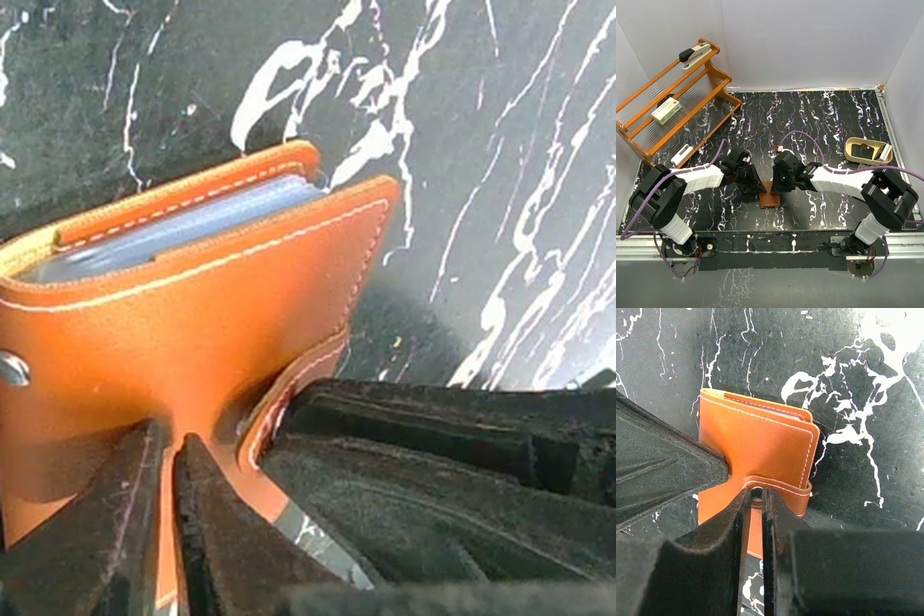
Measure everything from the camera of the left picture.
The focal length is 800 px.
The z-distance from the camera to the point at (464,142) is 20.5 cm.
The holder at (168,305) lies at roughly 12.4 cm from the camera.
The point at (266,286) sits 14.0 cm from the camera.
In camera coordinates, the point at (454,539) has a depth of 14.2 cm.
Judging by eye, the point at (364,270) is 16.4 cm from the camera.
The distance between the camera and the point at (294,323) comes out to 15.6 cm.
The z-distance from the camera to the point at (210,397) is 15.0 cm.
